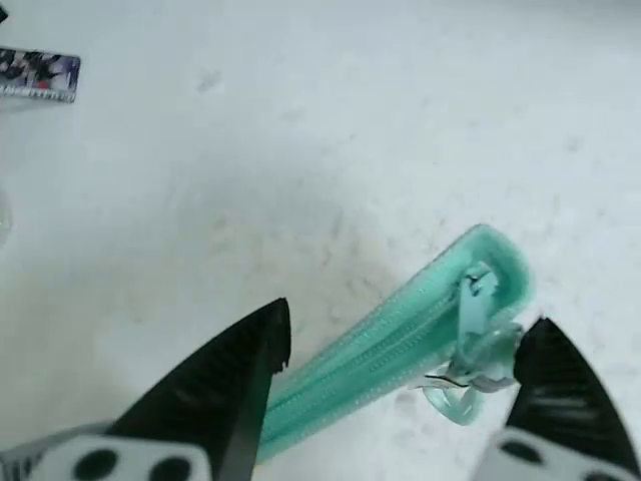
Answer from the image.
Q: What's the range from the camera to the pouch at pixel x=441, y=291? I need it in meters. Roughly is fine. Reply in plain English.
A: From the lens, the pouch at pixel x=441, y=291 is about 0.14 m away.
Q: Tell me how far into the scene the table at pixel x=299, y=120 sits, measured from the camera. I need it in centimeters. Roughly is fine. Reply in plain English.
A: Measured from the camera, the table at pixel x=299, y=120 is 41 cm away.
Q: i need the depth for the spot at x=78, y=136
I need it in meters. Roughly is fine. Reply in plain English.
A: From the lens, the spot at x=78, y=136 is about 0.44 m away.
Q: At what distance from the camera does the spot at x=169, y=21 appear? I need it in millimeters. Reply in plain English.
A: The z-distance from the camera to the spot at x=169, y=21 is 461 mm.
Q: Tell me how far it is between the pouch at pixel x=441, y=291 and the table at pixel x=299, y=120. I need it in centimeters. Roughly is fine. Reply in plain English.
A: The pouch at pixel x=441, y=291 and the table at pixel x=299, y=120 are 30 cm apart.
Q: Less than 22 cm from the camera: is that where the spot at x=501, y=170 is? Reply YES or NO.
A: NO.
